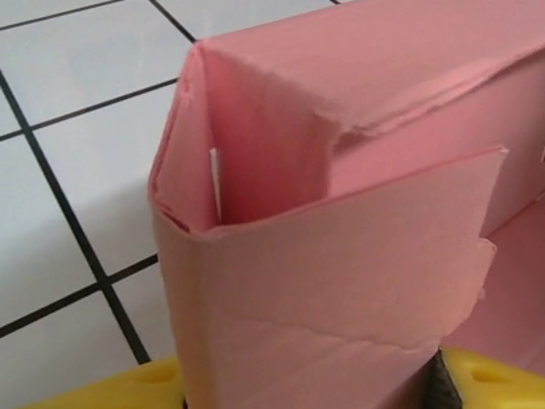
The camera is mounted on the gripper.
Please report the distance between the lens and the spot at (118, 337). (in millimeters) Roughly 176 mm.
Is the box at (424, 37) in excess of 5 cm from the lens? Yes.
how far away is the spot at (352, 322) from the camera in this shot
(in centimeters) Roughly 6.7 cm.
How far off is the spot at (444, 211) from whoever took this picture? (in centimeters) Roughly 6.6 cm.
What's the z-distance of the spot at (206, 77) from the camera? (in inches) Roughly 3.1 in.
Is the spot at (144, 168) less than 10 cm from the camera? No.
